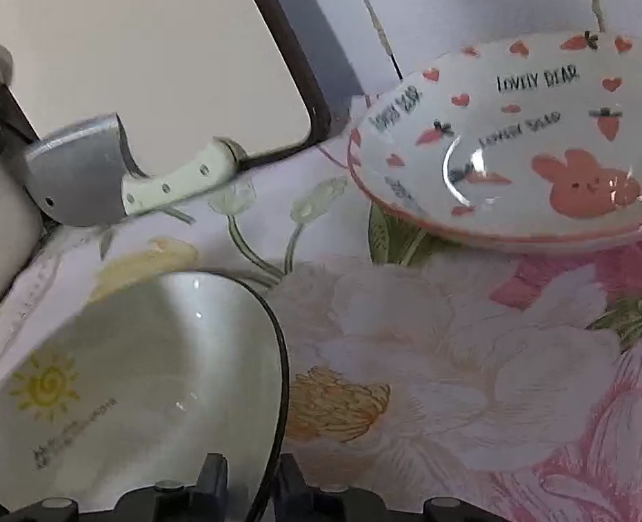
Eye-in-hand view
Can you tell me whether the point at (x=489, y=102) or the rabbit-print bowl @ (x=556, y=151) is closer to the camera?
the rabbit-print bowl @ (x=556, y=151)
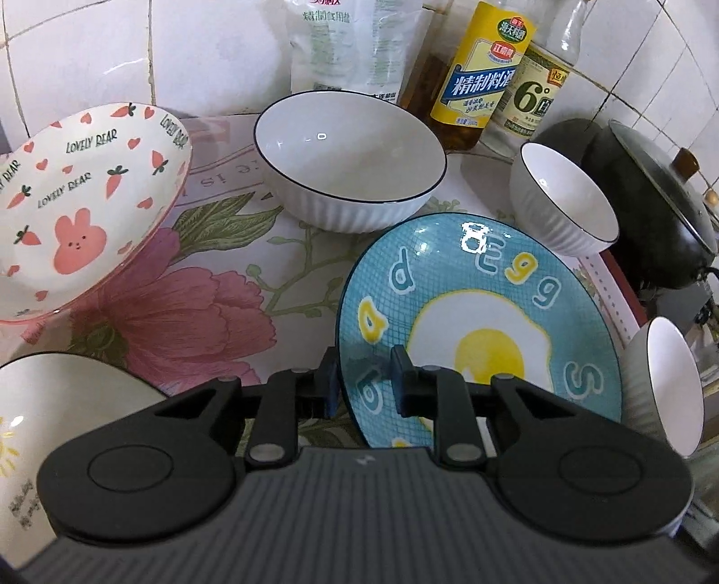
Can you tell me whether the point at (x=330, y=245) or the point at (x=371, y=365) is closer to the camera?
the point at (x=371, y=365)
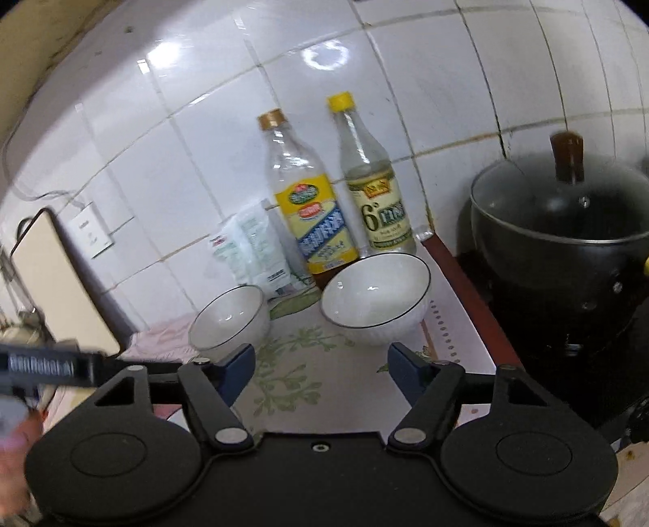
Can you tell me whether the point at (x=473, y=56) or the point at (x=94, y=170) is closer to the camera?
the point at (x=473, y=56)
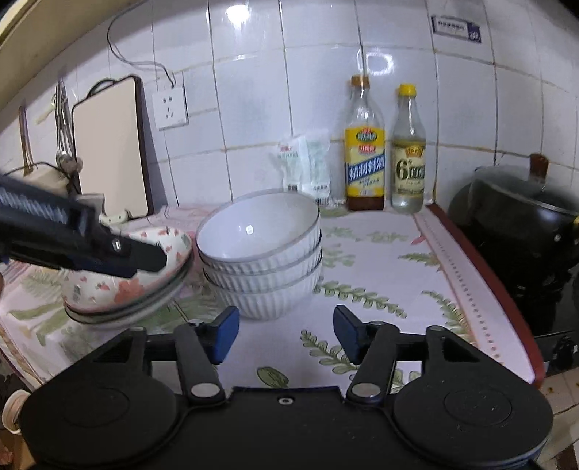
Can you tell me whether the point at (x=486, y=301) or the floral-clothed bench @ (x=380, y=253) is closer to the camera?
the point at (x=486, y=301)
